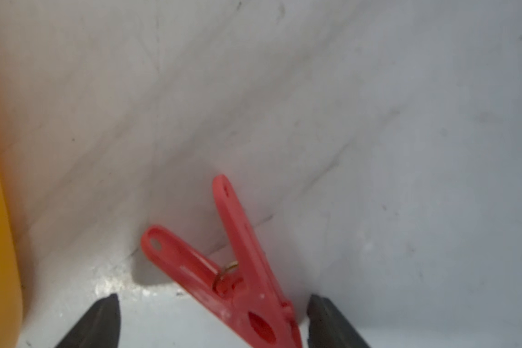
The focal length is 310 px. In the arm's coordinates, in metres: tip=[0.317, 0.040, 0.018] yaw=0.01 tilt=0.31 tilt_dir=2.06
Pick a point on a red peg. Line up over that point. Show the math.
Red peg: pixel (241, 288)
Spot straight below the gripper: (217, 315)
Offset right in the image: about 0.007 m
Offset up in the image: about 0.010 m
Image right, in the arm's axes = (cos(yaw), sin(yaw)) = (cos(0.01), sin(0.01)) = (1.000, 0.010)
Image up, in the arm's axes = (-sin(yaw), cos(yaw)) = (-0.010, 1.000)
Move = offset right * image right + offset up * image up = 0.007 * (1.000, 0.010) + 0.010 * (-0.010, 1.000) = (0.007, 0.010) m
Target = tip + move = (0.317, 0.040) + (0.007, 0.010) = (0.324, 0.050) m
Distance to move = sqrt(0.007^2 + 0.010^2) = 0.012 m
Lined up before moving (within 0.02 m)? 0.012 < 0.02, so yes
